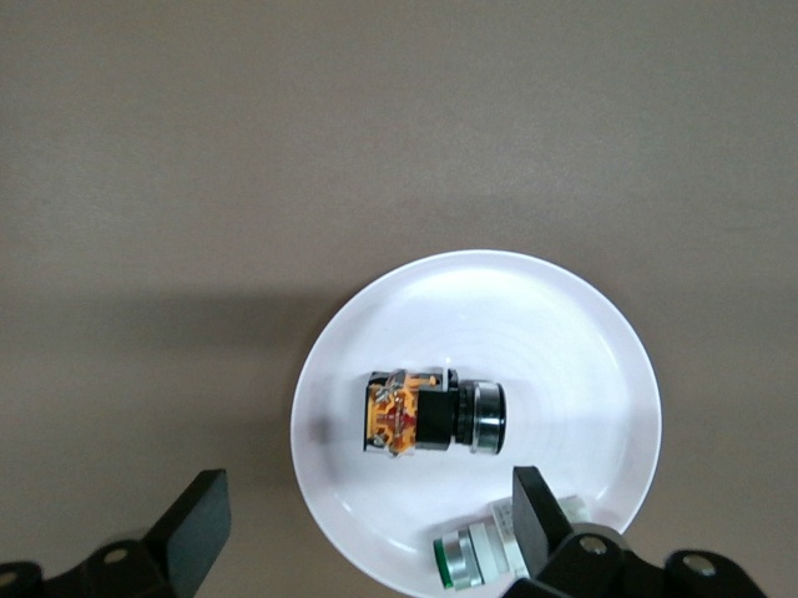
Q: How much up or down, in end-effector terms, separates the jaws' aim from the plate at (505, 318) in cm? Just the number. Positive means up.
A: +4.1
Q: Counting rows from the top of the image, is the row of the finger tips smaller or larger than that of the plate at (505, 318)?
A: larger
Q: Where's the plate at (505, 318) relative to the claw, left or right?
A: right
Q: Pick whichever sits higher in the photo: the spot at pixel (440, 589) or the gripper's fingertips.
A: the gripper's fingertips
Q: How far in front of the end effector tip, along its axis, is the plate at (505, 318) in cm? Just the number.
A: 8.8
